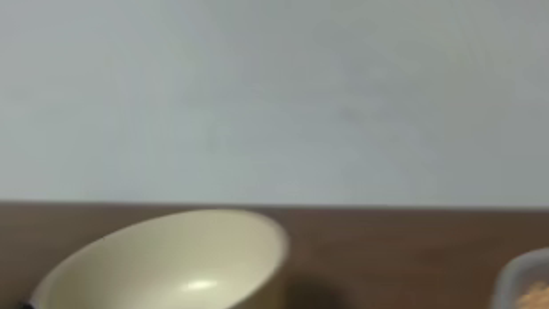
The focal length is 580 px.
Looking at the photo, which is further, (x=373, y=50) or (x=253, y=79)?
(x=253, y=79)

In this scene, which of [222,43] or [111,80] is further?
[111,80]

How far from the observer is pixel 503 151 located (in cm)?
58.8

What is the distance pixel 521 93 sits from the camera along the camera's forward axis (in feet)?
1.843

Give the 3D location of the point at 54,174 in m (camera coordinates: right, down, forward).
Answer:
(-0.310, 0.029, 0.848)

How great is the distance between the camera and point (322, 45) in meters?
0.627

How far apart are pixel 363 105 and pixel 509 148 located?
161 mm

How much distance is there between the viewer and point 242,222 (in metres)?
0.453

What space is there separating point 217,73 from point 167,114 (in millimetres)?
94

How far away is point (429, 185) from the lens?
2.076ft

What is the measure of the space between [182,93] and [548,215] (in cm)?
44.2

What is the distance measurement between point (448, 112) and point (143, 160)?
1.317 feet

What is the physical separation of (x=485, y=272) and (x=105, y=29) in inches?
20.68

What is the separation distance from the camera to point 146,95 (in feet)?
2.425

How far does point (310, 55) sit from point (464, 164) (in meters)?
0.206

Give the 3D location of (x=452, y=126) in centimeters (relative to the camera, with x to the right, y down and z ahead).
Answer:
(19.0, -2.9, 60.1)

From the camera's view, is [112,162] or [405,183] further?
[112,162]

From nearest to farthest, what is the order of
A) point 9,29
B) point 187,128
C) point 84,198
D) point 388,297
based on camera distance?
point 388,297 < point 187,128 < point 9,29 < point 84,198

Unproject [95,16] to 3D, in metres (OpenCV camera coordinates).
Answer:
(-0.218, -0.169, 0.728)

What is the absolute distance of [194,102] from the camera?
71.5 centimetres

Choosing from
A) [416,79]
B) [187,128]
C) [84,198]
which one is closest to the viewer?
[416,79]

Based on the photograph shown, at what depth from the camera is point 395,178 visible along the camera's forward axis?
0.646 meters

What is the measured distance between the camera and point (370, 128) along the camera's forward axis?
0.637m
